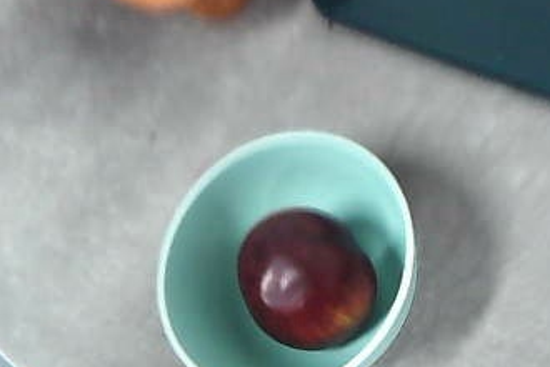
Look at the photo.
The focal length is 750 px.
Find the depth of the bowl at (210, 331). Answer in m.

Somewhere near 0.351 m.

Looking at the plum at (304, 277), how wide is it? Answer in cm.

Somewhere near 5.4 cm.

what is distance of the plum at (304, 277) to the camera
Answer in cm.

It's roughly 31.1 cm from the lens.

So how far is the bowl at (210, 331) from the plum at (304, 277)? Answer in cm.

That's roughly 6.6 cm.

